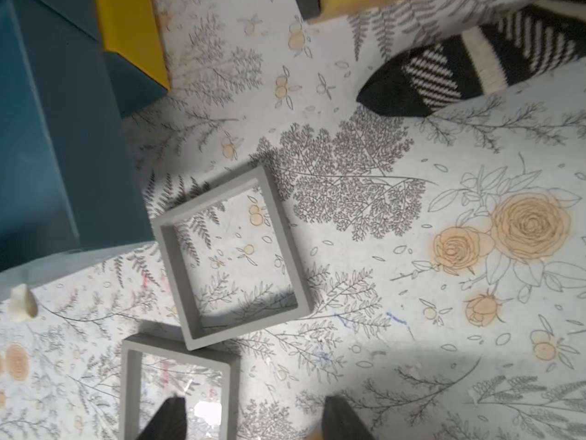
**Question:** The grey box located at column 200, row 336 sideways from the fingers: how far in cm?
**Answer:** Left: 5 cm

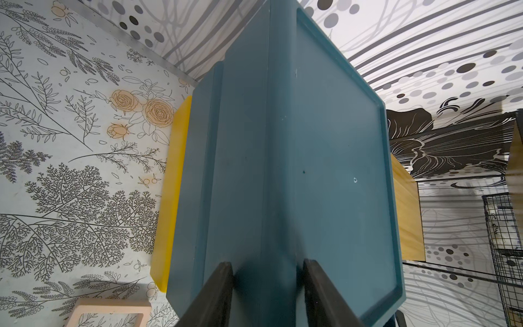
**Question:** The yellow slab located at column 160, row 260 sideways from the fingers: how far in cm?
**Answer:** Left: 12 cm

